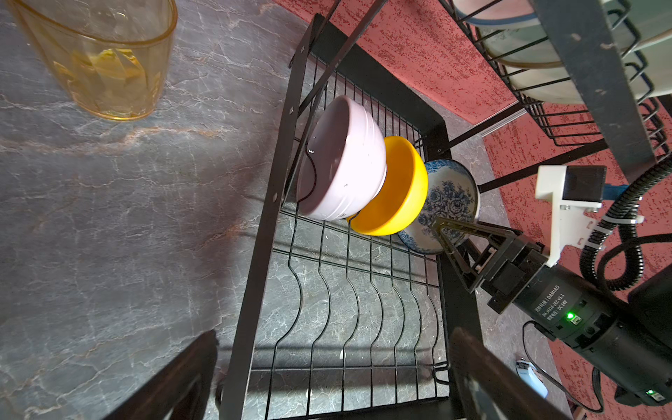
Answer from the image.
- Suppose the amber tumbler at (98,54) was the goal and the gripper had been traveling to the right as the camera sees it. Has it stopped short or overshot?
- overshot
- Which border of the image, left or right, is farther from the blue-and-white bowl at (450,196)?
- left
